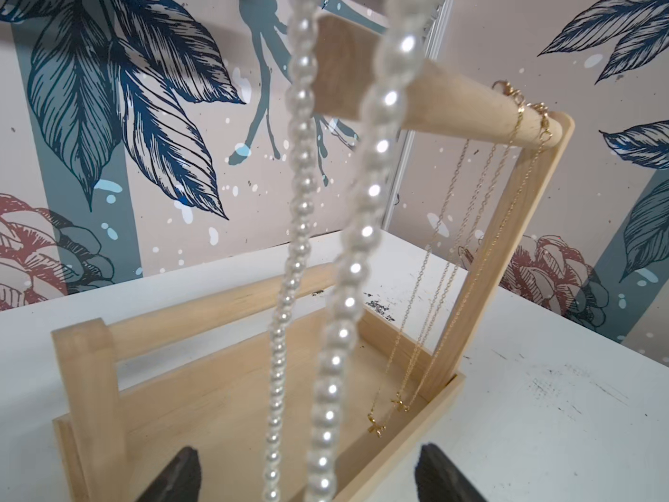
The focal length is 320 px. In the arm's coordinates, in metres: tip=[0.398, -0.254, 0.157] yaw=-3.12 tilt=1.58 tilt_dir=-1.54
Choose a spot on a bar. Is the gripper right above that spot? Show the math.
Bar: pixel (461, 104)
Spot straight below the gripper: (307, 457)
Error right in the picture ~ 0.034 m
Error up in the picture ~ 0.050 m
Picture right, in the arm's axes = (cos(yaw), sin(yaw)) = (cos(-3.12), sin(-3.12)) = (-1.000, -0.022)
Picture up, in the arm's axes = (-sin(yaw), cos(yaw)) = (0.022, -1.000)
Move = error right * picture right + error up * picture up = 0.034 * (-1.000, -0.022) + 0.050 * (0.022, -1.000) = (-0.033, -0.051) m
New position = tip + move = (0.398, -0.254) + (-0.033, -0.051) = (0.365, -0.305) m
Distance to move = sqrt((-0.033)**2 + (-0.051)**2) = 0.061 m
Lined up (within 0.02 m)? 0.061 >= 0.02, so no
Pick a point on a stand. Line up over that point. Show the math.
Stand: pixel (499, 243)
Spot straight below the gripper: (307, 457)
Error right in the picture ~ 0.147 m
Error up in the picture ~ 0.172 m
Picture right, in the arm's axes = (cos(yaw), sin(yaw)) = (cos(-3.12), sin(-3.12)) = (-1.000, -0.022)
Picture up, in the arm's axes = (-sin(yaw), cos(yaw)) = (0.022, -1.000)
Move = error right * picture right + error up * picture up = 0.147 * (-1.000, -0.022) + 0.172 * (0.022, -1.000) = (-0.143, -0.175) m
New position = tip + move = (0.398, -0.254) + (-0.143, -0.175) = (0.255, -0.429) m
Distance to move = sqrt((-0.143)**2 + (-0.175)**2) = 0.226 m
Lined up before moving (within 0.02 m)? 0.226 >= 0.02, so no
